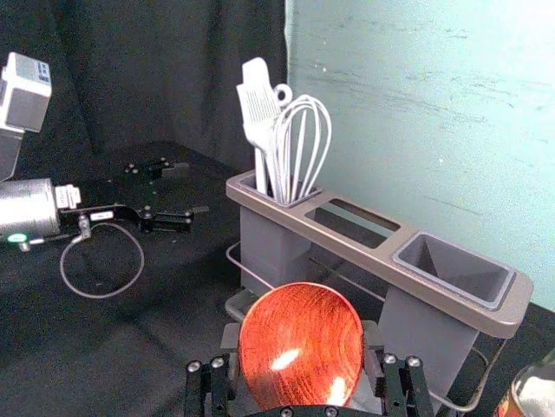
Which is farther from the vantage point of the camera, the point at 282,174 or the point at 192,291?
the point at 192,291

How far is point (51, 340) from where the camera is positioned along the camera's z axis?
34.4 centimetres

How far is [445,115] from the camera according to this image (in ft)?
2.254

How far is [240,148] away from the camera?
971mm

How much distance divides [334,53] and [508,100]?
0.378 metres

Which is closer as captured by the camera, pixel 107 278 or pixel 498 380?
pixel 498 380

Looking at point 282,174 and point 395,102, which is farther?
point 395,102

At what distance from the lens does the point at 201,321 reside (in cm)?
37.5

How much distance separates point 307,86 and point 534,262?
0.641m

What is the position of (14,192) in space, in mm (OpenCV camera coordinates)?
(-233, -15, 300)

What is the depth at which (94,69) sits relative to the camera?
658 mm

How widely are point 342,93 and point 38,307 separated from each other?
72.5cm

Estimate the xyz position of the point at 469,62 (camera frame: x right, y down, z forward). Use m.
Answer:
(0.357, -0.271, 0.627)

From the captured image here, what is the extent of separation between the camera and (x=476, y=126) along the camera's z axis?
0.658 m

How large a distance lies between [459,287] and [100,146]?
72.8 cm

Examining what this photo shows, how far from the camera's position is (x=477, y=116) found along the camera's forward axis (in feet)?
2.134

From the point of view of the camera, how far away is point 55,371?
31.6 centimetres
